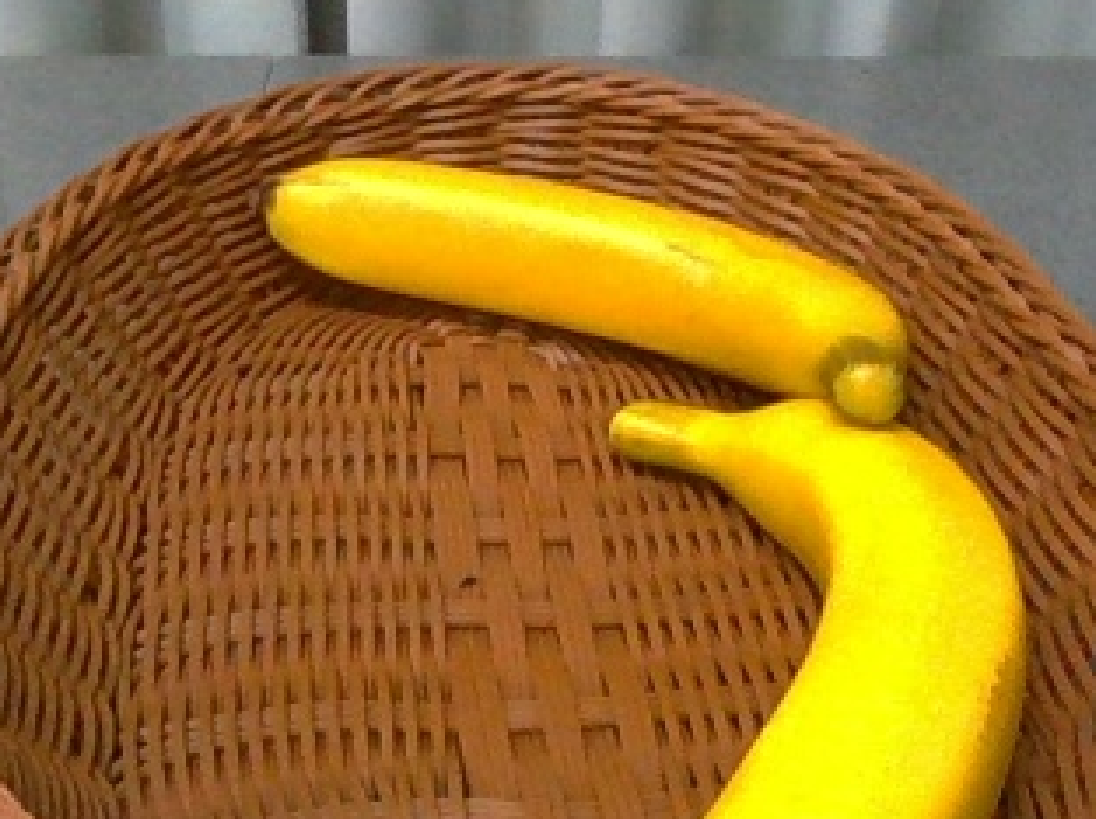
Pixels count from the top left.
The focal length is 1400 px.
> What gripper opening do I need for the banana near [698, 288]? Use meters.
0.04 meters
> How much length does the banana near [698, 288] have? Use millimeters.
177 millimeters
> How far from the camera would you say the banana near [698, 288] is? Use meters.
0.36 meters
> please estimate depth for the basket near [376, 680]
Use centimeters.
29 centimeters
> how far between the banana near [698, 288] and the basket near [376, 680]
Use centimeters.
13 centimeters
